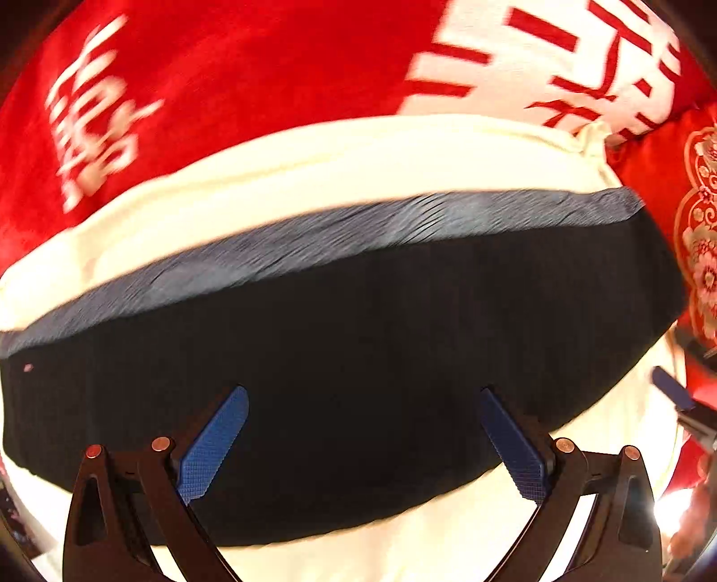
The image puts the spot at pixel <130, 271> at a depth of 16.8 centimetres.
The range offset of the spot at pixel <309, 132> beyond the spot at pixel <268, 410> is 4.0 centimetres.
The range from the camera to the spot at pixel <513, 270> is 17.2 centimetres.
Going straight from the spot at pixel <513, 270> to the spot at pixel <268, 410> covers 18.2 centimetres.
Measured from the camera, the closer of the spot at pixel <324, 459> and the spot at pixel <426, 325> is the spot at pixel <324, 459>.
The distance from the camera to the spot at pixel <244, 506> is 12.3 centimetres.
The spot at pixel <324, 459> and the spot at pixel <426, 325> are 9.7 centimetres apart.
